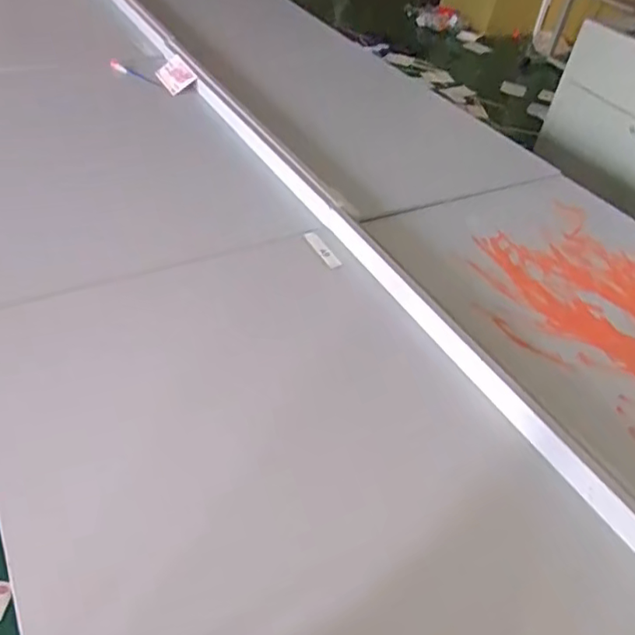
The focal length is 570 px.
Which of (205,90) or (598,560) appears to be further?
(205,90)

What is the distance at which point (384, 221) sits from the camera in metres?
1.071

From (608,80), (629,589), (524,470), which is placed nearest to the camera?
(629,589)

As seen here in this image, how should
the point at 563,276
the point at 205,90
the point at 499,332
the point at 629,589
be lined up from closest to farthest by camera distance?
the point at 629,589, the point at 499,332, the point at 563,276, the point at 205,90

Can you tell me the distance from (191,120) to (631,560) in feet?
4.090

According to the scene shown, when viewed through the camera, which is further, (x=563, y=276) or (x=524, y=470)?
(x=563, y=276)

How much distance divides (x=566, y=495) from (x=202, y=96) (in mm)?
1206

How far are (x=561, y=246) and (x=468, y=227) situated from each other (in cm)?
17.6

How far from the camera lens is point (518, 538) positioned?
2.097 feet

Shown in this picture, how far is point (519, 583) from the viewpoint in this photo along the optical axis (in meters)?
0.612

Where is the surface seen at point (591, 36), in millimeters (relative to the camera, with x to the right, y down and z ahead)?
(752, -772, 1571)

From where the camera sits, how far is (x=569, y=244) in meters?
1.079

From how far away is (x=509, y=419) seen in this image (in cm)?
71.8

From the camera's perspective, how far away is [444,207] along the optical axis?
1.138 meters

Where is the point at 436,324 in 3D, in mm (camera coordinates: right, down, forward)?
(175, 11, 836)

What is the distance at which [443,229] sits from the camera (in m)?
1.072

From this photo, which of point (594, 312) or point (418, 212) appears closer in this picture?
point (594, 312)

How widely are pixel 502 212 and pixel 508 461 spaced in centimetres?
61.9

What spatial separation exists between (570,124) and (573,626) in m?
1.441

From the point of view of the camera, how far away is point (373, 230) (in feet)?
3.418

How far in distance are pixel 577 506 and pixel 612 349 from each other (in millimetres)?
320

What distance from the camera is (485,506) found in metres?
0.656

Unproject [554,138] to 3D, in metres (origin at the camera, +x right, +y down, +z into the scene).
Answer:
(0.697, -0.525, 1.680)
